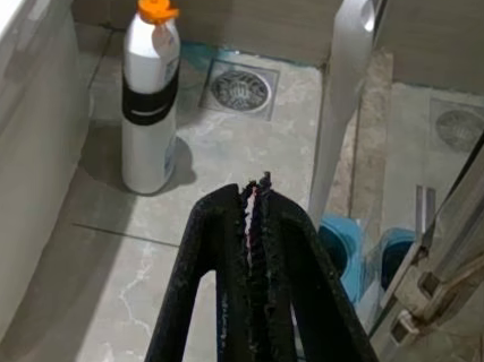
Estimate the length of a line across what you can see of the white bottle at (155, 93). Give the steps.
True size ≈ 6.1 cm
Edges: (123, 92), (177, 94)
Size in the image = √((177 - 123)² + (94 - 92)²) = 54 px
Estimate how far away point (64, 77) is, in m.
0.82
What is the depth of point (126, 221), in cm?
90.0
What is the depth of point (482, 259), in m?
0.46
